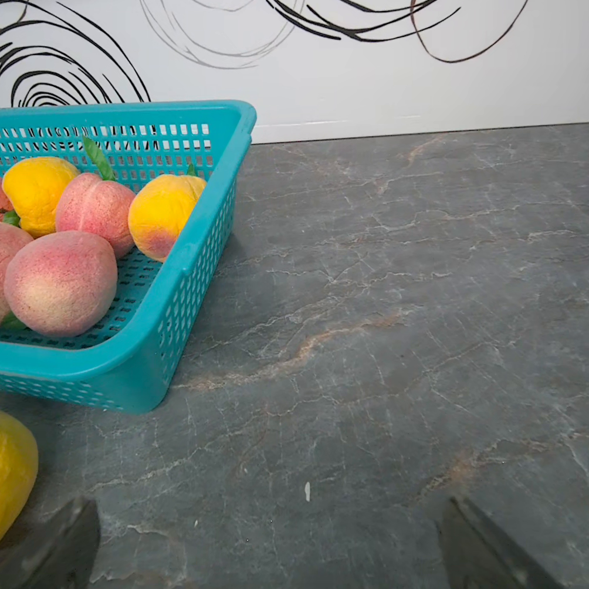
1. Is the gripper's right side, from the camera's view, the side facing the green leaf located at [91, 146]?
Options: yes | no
no
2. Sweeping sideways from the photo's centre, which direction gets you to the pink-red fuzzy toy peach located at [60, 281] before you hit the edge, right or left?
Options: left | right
left
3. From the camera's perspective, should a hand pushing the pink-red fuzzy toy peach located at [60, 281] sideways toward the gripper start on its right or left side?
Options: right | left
left
